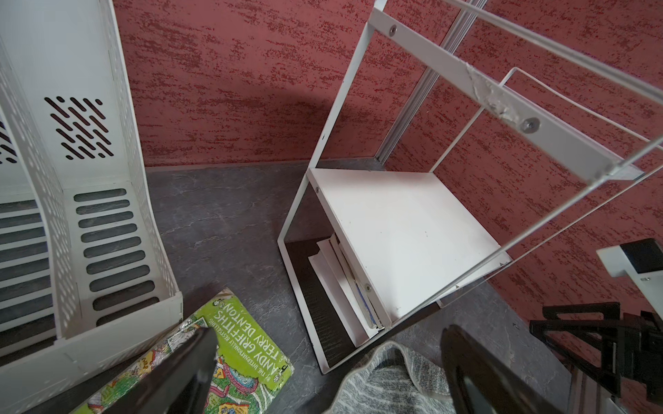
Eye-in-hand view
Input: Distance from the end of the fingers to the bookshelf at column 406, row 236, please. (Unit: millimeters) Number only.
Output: 228
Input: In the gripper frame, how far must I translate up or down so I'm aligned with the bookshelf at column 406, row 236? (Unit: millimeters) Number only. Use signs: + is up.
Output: -81
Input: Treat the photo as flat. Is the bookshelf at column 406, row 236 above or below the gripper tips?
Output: above
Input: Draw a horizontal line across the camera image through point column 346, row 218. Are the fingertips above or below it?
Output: below
